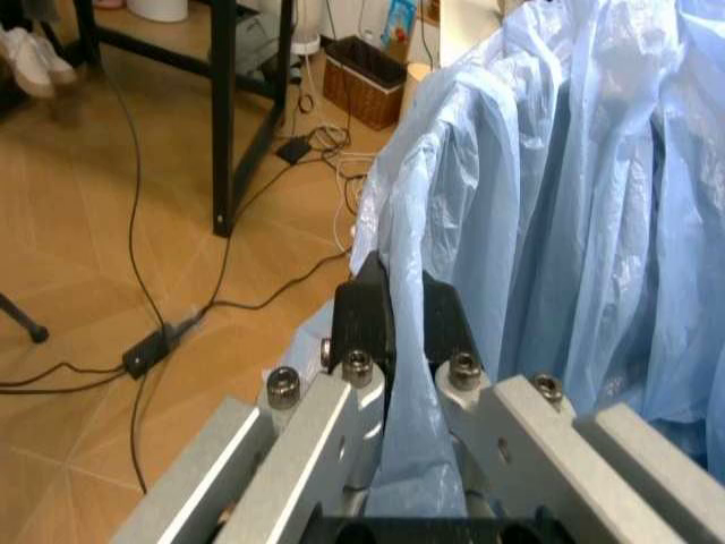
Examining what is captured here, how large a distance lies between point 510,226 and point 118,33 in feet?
6.815

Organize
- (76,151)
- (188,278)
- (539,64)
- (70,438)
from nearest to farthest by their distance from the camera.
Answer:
(539,64) < (70,438) < (188,278) < (76,151)

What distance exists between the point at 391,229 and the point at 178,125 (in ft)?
5.650

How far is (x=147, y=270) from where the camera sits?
1.083 m

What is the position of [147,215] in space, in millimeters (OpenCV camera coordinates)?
(-722, -149, 1214)

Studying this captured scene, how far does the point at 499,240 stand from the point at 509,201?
0.012 metres

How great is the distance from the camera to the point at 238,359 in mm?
987

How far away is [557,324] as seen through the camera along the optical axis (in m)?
0.162

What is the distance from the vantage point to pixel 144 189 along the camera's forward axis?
128.4 centimetres

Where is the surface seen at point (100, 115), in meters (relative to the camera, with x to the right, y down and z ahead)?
(-1.078, -0.492, 1.478)

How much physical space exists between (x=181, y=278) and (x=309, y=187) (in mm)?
610

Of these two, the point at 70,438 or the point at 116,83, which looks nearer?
the point at 70,438

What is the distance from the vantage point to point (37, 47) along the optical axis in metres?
1.234

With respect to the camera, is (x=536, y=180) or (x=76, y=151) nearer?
(x=536, y=180)

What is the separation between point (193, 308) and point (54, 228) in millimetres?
483

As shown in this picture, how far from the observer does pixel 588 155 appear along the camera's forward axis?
0.147 m

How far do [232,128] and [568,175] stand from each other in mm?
1085

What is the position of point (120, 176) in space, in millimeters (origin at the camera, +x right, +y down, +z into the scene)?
(-869, -266, 1295)

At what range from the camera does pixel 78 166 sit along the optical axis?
1273 mm

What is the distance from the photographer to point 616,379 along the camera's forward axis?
161 mm

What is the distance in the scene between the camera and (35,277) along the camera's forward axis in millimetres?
980

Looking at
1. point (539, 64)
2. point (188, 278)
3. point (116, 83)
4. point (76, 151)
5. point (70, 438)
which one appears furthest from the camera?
point (116, 83)

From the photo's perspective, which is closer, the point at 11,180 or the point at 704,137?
the point at 704,137
